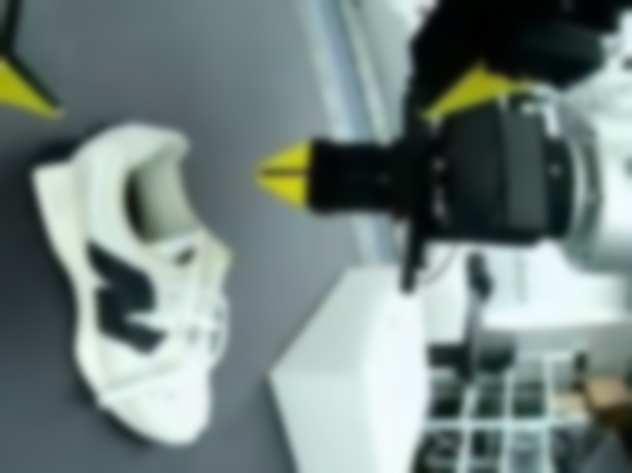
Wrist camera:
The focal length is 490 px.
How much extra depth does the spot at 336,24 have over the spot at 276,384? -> 62.7 centimetres
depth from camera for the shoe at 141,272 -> 33.3 centimetres
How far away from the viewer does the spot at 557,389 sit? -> 469.5 centimetres
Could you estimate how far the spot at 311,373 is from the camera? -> 61.7 centimetres
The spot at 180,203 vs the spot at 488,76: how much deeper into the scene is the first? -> 29.7 centimetres
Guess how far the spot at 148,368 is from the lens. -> 36.0 centimetres
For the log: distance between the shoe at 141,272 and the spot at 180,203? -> 7.7 centimetres
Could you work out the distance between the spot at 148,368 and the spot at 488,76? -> 34.7 centimetres
